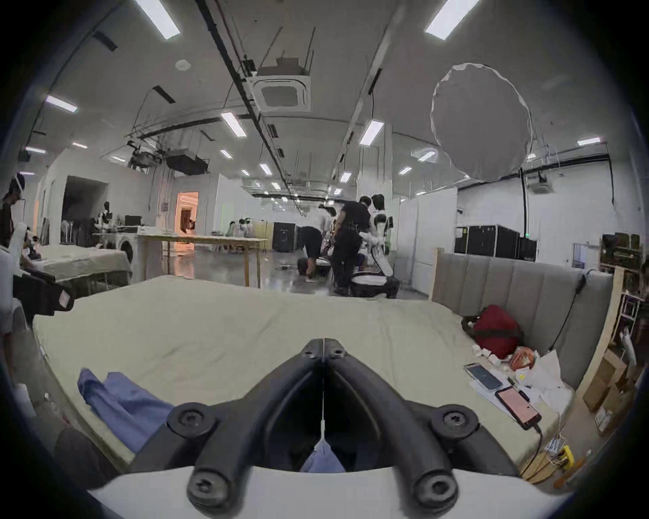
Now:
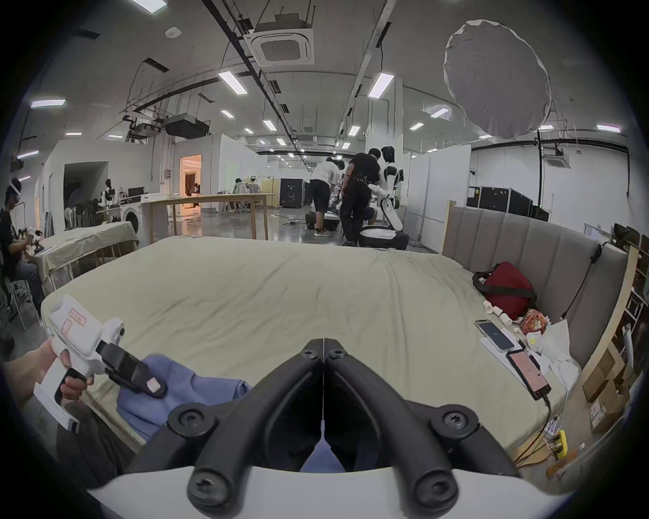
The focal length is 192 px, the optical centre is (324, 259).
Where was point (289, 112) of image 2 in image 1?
[285, 157]
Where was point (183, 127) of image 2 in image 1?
[183, 162]
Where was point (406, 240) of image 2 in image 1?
[397, 285]
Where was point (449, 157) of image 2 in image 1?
[436, 202]
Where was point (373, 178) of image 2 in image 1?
[363, 225]
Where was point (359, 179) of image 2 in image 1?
[350, 227]
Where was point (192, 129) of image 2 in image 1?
[191, 165]
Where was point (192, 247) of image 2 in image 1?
[187, 290]
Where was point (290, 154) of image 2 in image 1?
[284, 198]
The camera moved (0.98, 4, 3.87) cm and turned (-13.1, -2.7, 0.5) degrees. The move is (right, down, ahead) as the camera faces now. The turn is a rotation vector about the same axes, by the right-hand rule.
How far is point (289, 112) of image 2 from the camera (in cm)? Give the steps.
Same point in image 1: (285, 157)
Lens distortion: too large to triangulate
Depth by eye ~ 653.9 cm
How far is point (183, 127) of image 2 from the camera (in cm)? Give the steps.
Same point in image 1: (183, 162)
Lens distortion: too large to triangulate
Depth by eye ~ 422.5 cm
